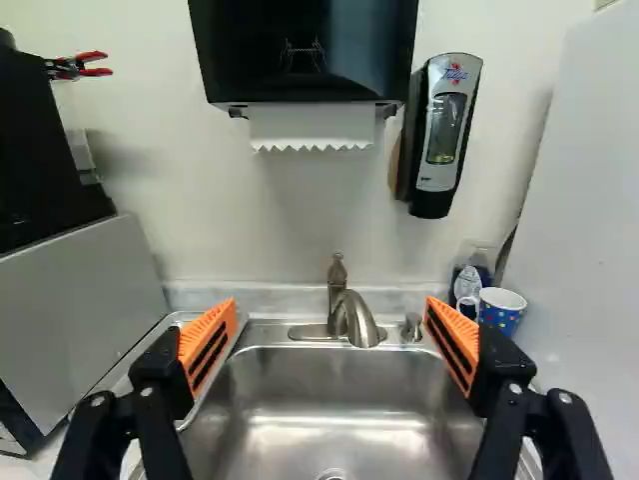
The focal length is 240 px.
depth from camera for the sink located at (344, 404)
Answer:
about 0.625 m
Between pixel (473, 233) and pixel (484, 132), which is at greater depth?
Answer:
pixel (473, 233)
Estimate how far pixel (484, 132) lies from the sink located at (344, 404) in the physical scene.
Answer:
about 0.740 m
How far from the camera would you say pixel (466, 232) is?
Answer:
about 0.619 m
How far is pixel (337, 234) from where the picture was taken?
Answer:
about 0.639 m
Pixel (106, 200) is how far from the camera?
Answer:
about 0.523 m
